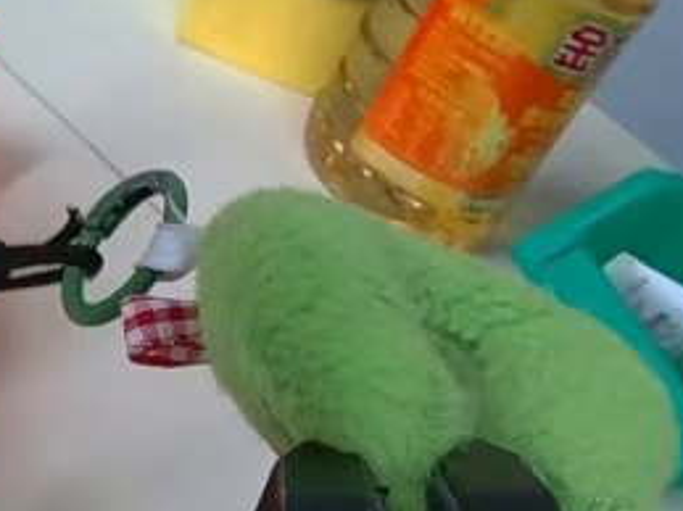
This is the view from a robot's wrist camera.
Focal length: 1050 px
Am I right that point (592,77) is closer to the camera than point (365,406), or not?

no

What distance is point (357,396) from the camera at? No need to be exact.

about 90 mm

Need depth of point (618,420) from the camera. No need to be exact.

about 109 mm

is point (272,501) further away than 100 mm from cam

no

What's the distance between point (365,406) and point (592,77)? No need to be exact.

about 361 mm

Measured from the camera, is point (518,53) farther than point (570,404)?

yes

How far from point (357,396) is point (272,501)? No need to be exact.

about 14 mm

